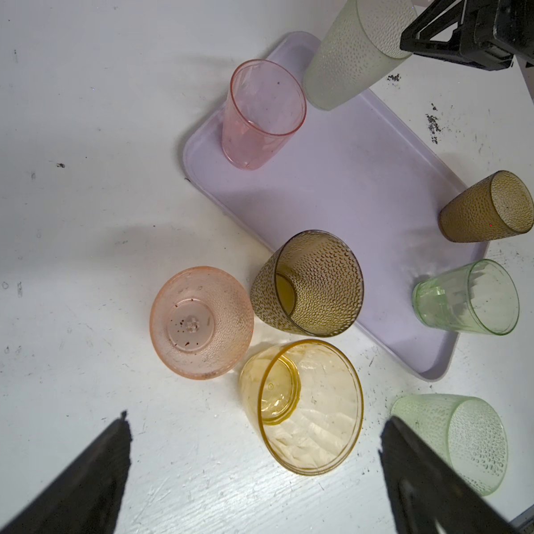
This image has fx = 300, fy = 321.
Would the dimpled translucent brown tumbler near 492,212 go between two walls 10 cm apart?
yes
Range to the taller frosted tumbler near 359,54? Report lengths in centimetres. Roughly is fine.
29 cm
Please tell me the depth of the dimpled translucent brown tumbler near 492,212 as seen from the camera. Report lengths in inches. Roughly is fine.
13 in
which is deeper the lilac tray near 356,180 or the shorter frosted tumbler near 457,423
the lilac tray
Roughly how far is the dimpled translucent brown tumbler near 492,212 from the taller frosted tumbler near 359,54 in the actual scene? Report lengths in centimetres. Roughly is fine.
22 cm
